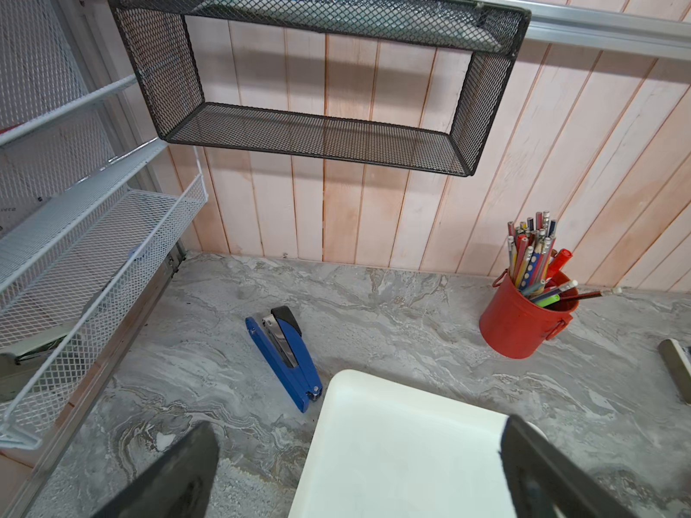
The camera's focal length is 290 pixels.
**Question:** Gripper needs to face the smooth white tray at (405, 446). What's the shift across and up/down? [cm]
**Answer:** 5.6 cm right and 25.2 cm down.

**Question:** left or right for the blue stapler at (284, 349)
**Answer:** Left.

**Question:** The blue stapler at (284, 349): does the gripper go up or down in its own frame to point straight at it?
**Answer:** Down.

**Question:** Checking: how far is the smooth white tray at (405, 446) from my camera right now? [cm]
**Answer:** About 34.9 cm.

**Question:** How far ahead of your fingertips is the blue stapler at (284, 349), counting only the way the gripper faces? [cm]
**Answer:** About 24.6 cm.

